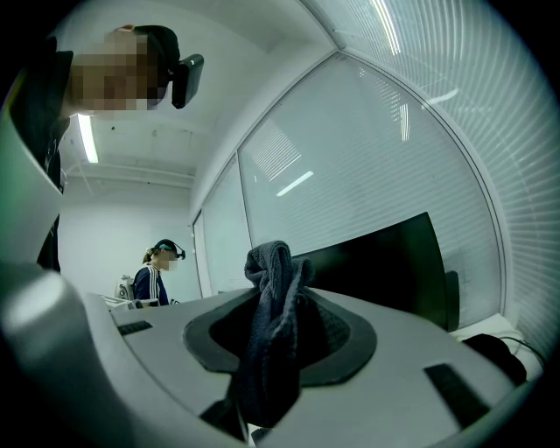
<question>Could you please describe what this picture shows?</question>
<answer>A wide-angle gripper view shows a dark cloth held up close, with a black screen, glass panels with blinds and two people wearing head-mounted devices in a white room.</answer>
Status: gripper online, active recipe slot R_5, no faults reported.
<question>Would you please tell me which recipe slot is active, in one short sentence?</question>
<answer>The active recipe slot is R_5.</answer>
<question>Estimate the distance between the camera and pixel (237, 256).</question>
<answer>115.1cm</answer>
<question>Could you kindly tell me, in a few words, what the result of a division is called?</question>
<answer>The quotient</answer>
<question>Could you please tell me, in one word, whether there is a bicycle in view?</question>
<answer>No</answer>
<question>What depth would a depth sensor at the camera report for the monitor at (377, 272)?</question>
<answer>29.9cm</answer>
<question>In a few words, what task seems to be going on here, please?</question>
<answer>Handling a dark cloth</answer>
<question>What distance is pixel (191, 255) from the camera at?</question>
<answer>242.1cm</answer>
